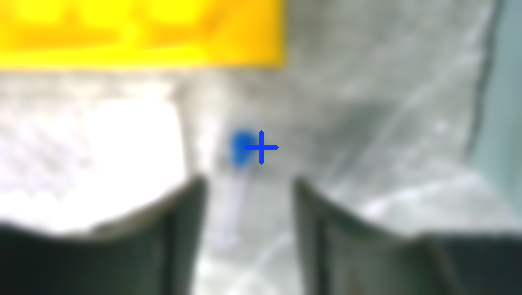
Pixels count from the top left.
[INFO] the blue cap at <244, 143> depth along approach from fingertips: 1.6 cm
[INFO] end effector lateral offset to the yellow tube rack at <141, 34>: Left 2.0 cm
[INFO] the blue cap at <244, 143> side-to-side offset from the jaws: Left 0.3 cm
